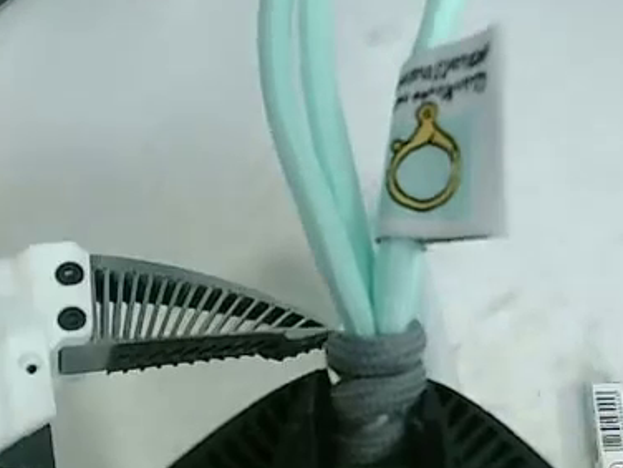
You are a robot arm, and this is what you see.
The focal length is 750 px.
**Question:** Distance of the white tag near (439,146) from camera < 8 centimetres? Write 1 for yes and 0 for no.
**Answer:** 0

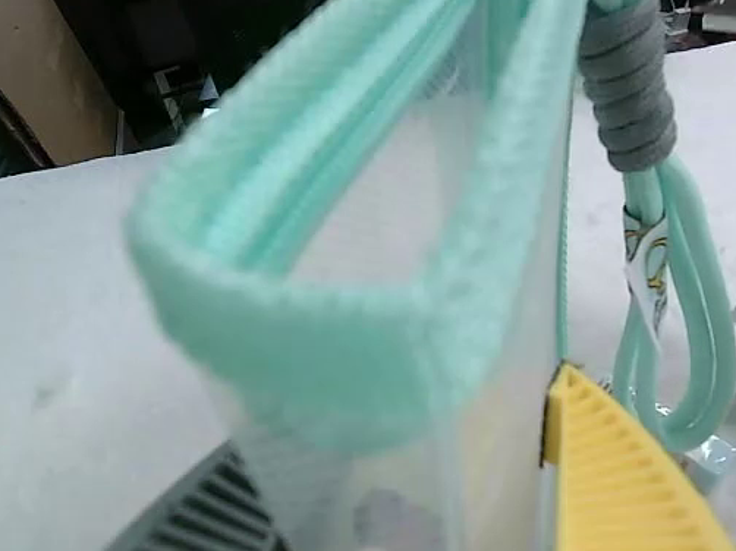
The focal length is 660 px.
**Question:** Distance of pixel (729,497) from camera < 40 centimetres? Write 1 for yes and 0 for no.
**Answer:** 1

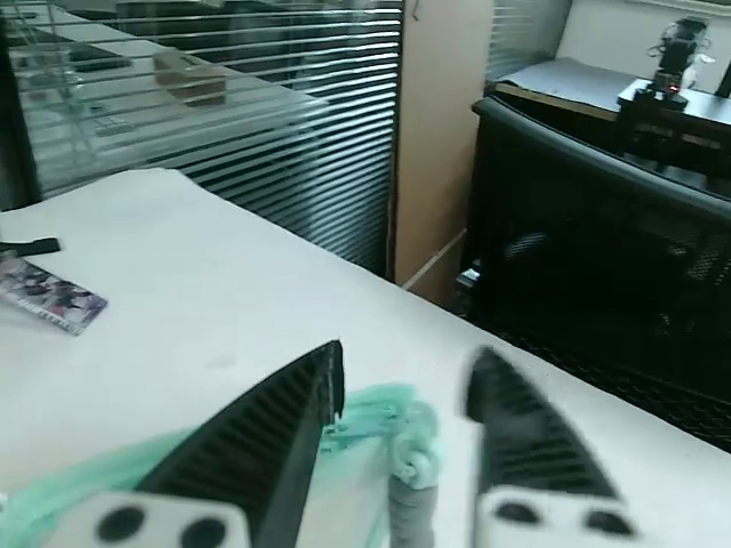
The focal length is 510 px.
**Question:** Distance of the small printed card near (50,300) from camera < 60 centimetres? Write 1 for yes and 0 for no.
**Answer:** 1

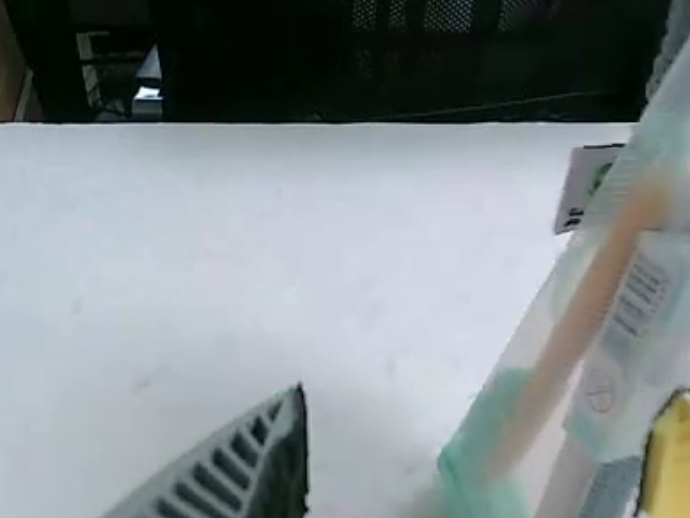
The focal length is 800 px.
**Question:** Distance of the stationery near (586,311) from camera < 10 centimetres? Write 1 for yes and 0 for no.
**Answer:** 0

